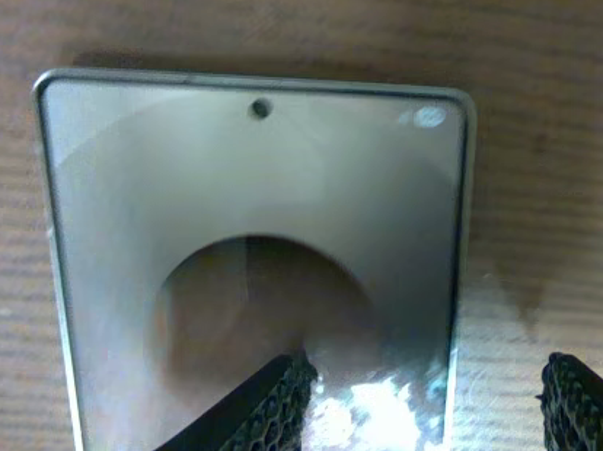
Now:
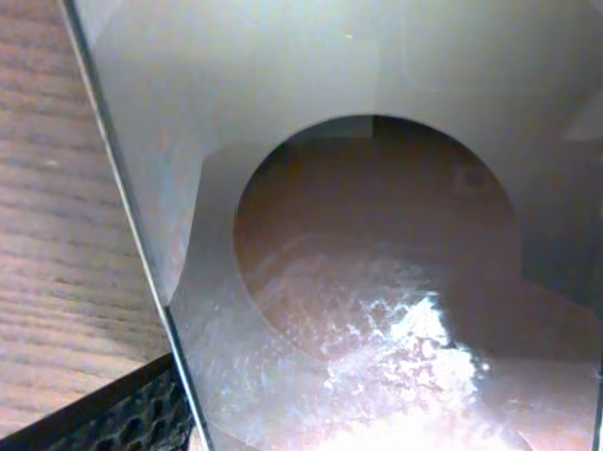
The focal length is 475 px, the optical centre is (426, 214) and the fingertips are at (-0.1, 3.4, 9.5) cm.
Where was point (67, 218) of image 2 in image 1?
[14, 357]
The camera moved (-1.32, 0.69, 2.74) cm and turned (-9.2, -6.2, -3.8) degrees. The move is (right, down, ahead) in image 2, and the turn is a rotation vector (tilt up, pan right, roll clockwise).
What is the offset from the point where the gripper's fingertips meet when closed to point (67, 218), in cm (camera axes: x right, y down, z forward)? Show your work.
In image 1: (14, 357)
Lens distortion: small
Without the rotation = (14, 357) rotated by (9.2, 6.2, 3.8) degrees = (101, 246)
Parallax in x = 101 − 67 = 34 px
Pixels from centre = 101 − 426 = -325 px
Depth = (focal length × move right − pixels from centre × move ahead) ÷ parallax = (475 × (-1.32) − (-325) × 2.74) ÷ 34 = (-627 − (-890.5)) ÷ 34 = 263.5 ÷ 34 = 7.8 cm
Right of the camera = (x − centre x) × depth ÷ focal length = (67 − 426) × 7.8 ÷ 475 = -5.9 cm
Down from the camera = (y − centre y) × depth ÷ focal length = (218 − 214) × 7.8 ÷ 475 = 0.1 cm
From the fingertips = (right, down, depth) − fingertips = (-5.9, 0.1, 7.8) − (-0.1, 3.4, 9.5) = (-5.8, -3.3, -1.7) cm
Between the fingers? no
